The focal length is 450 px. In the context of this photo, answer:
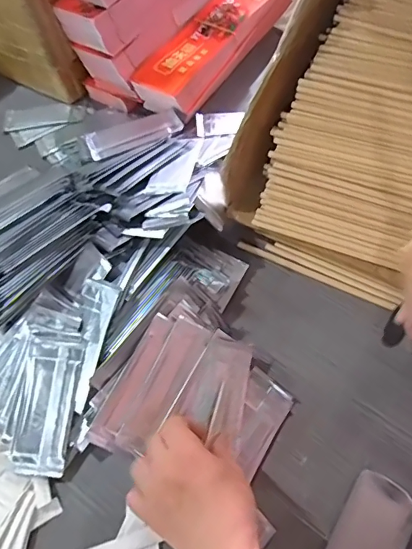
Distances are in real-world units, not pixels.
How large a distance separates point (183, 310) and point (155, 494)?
159mm

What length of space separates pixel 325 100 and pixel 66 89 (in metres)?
0.398

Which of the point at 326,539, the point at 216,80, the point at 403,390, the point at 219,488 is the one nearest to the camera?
the point at 219,488

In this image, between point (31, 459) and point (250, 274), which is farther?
point (250, 274)

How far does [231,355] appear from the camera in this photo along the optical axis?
46.0 cm

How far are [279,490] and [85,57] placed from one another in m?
0.593

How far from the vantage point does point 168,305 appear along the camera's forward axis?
1.482 feet

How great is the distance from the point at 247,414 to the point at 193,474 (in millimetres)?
112

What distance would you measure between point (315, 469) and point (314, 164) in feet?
1.026

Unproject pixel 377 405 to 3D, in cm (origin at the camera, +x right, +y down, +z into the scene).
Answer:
(17.2, 13.1, 45.2)

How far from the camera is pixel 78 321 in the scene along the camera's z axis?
468 millimetres

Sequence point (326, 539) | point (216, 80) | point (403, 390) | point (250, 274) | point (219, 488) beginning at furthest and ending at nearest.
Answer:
point (216, 80) > point (250, 274) > point (403, 390) > point (326, 539) > point (219, 488)

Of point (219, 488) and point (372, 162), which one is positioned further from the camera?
point (372, 162)

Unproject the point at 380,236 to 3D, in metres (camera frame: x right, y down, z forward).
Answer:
(0.193, -0.042, 0.482)

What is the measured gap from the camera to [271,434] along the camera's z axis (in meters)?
0.451

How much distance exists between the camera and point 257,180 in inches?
20.35

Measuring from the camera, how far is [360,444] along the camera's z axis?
0.440 meters

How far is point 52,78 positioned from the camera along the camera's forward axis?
0.659 meters

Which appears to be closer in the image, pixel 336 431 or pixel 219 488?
pixel 219 488

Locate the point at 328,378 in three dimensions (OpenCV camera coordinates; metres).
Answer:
(0.128, 0.106, 0.471)

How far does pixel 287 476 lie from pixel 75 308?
0.260 metres

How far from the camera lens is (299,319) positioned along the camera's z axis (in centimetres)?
50.2

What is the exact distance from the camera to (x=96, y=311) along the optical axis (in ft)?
1.525
